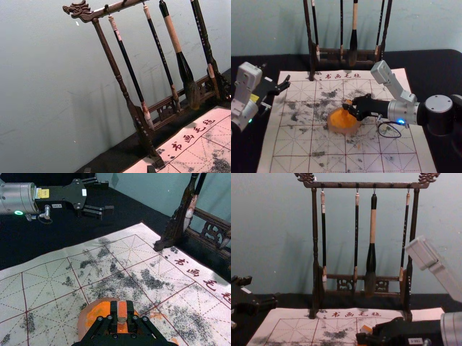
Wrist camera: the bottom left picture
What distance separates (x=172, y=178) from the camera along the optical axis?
41.6cm

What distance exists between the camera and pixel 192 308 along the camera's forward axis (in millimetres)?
233

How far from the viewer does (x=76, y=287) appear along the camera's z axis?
27.3 cm

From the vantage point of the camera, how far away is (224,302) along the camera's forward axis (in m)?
0.237

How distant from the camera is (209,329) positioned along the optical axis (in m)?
0.208

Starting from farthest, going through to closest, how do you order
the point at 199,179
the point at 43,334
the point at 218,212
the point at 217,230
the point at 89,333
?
the point at 218,212
the point at 217,230
the point at 199,179
the point at 43,334
the point at 89,333

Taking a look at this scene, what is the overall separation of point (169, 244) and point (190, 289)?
4.95 inches

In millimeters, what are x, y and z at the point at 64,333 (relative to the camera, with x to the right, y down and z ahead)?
(-76, 112, 212)

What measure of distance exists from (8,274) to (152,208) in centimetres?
47.9

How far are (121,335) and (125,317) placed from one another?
0.124ft

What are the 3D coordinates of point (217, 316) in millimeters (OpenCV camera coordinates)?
(161, 90, 221)

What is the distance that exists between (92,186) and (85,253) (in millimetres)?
151

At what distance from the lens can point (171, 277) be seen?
0.284m

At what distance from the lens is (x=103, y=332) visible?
0.125 m

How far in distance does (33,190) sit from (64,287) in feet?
0.623

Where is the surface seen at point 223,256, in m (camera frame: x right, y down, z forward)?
(0.188, -0.006, 0.244)

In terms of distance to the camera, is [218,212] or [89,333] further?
[218,212]

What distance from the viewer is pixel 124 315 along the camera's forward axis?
146 millimetres

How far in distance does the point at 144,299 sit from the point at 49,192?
10.54 inches

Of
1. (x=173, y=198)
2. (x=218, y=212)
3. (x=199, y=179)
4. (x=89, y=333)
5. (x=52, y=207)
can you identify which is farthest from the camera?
(x=173, y=198)

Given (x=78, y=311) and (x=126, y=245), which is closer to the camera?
(x=78, y=311)

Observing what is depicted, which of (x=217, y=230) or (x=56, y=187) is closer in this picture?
(x=56, y=187)

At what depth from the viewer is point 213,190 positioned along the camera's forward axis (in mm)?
337
